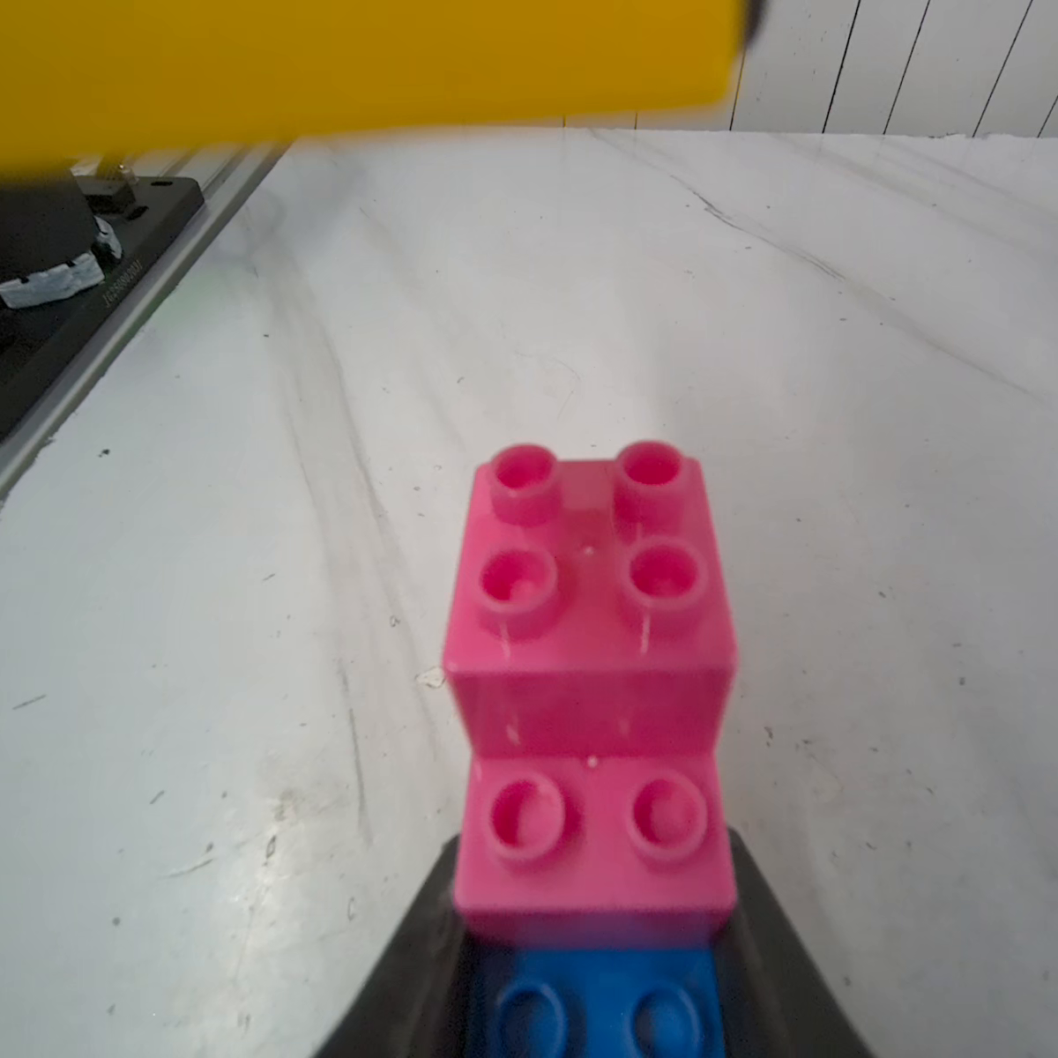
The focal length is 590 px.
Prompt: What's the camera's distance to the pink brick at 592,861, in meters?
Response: approx. 0.071 m

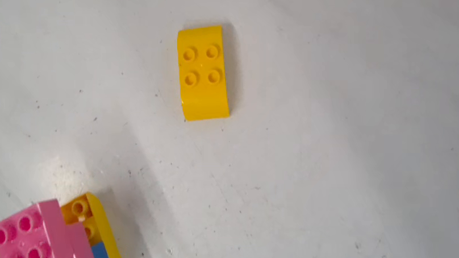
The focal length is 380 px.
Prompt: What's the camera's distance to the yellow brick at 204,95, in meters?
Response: approx. 0.260 m

